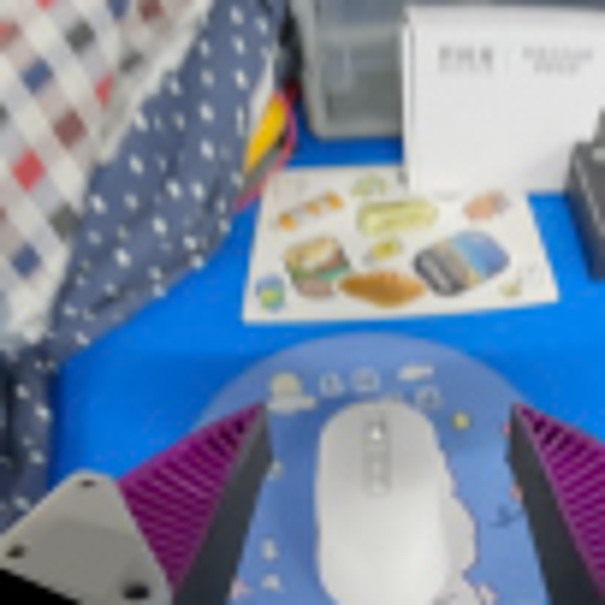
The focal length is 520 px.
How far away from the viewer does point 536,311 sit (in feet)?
1.03

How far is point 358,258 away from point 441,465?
15.9 centimetres

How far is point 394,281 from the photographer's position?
346 millimetres

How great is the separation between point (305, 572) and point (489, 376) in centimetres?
15.3

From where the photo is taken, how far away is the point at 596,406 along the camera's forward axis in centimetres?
26.7

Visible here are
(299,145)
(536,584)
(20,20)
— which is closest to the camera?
(536,584)

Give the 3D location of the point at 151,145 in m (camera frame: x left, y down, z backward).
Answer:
(0.099, -0.096, -0.312)

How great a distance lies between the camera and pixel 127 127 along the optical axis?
30.2cm

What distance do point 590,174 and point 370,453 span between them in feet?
0.76

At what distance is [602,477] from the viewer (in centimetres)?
10.5

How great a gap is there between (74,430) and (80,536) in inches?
10.07

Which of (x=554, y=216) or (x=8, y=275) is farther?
(x=554, y=216)

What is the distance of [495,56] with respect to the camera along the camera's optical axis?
0.940 ft

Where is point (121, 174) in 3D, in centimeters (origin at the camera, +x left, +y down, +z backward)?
(11.7, -7.6, -30.8)

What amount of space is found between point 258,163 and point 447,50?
0.18 m

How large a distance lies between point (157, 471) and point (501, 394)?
0.22 meters

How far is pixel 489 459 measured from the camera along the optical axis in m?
0.26

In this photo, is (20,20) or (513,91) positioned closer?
(20,20)

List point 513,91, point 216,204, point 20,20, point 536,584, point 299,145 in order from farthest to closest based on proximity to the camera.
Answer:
point 299,145 > point 216,204 > point 513,91 > point 20,20 > point 536,584

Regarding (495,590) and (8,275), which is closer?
(495,590)

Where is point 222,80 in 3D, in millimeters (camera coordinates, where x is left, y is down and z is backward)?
(58, -147, -327)

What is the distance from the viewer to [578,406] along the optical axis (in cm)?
27.0

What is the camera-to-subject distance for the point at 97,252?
1.055 feet
